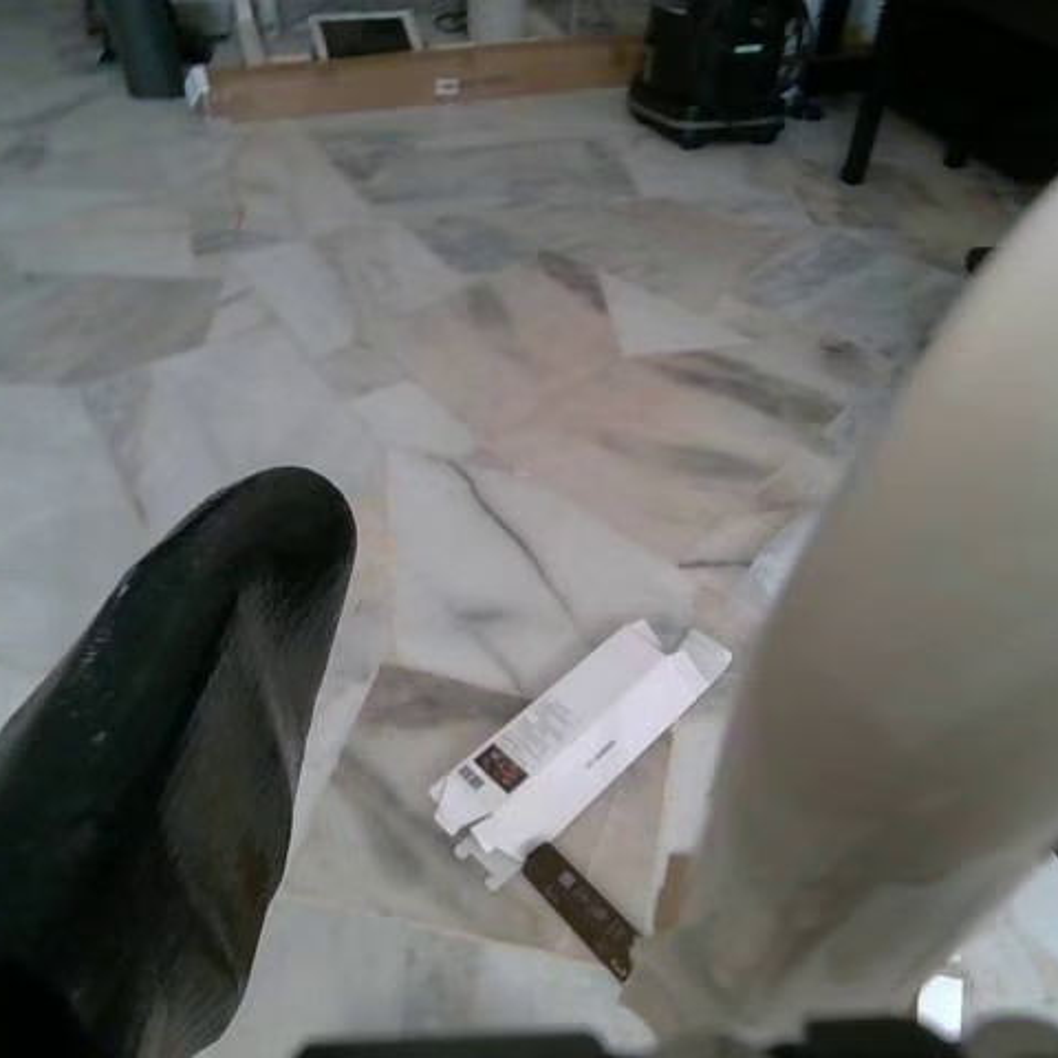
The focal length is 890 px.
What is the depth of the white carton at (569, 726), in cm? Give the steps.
Physical size ≈ 10.7 cm
Edges: (540, 694), (615, 777)
Apparent size = √((615 − 540)² + (777 − 694)²) = 112 px
Distance = focal length × physical size ÷ apparent size = 890 × 10.7 ÷ 112 = 85.0 cm
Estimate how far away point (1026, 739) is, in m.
0.064
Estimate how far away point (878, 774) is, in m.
0.071
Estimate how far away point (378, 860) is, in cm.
79.4
